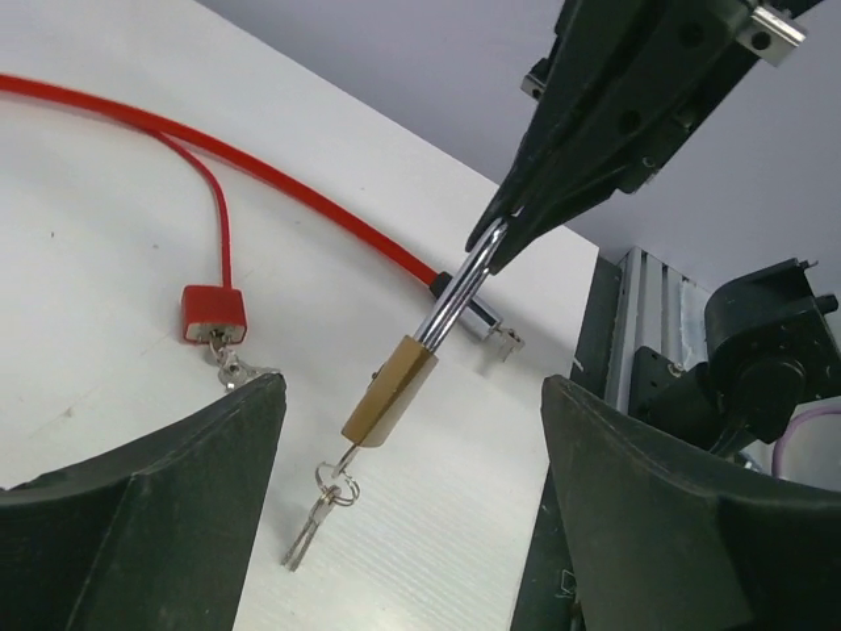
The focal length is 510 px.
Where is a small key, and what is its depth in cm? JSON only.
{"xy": [325, 502], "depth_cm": 25.1}
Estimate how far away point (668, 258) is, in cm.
63.3
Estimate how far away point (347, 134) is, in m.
0.537
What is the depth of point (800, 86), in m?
0.499
